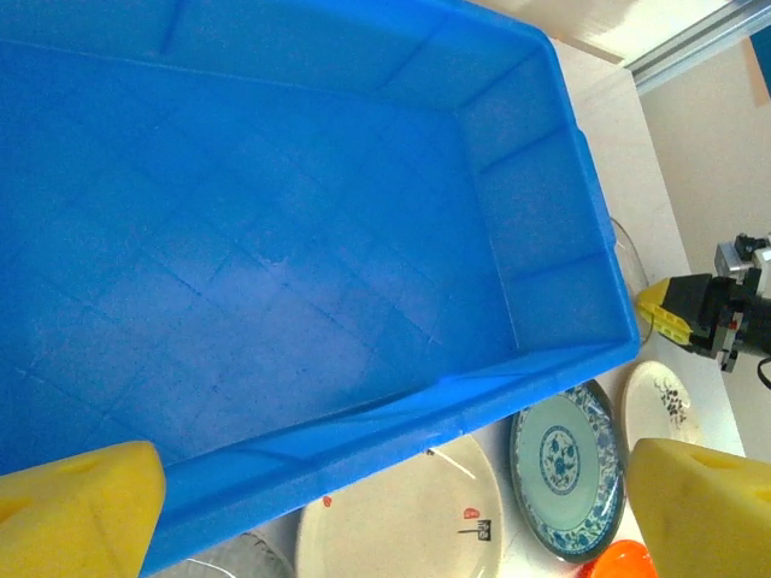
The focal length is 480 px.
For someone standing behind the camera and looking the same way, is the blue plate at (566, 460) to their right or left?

right

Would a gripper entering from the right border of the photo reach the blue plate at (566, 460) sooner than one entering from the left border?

yes

